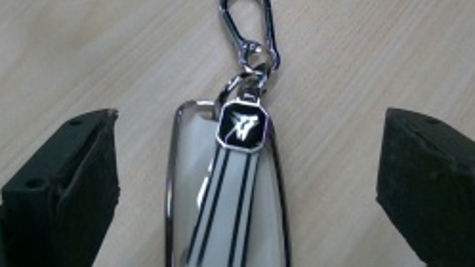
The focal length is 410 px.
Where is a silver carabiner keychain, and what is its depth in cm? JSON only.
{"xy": [227, 254], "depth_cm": 11.2}
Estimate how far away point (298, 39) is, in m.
0.173
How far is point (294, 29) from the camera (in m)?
0.175
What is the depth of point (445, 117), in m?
0.159
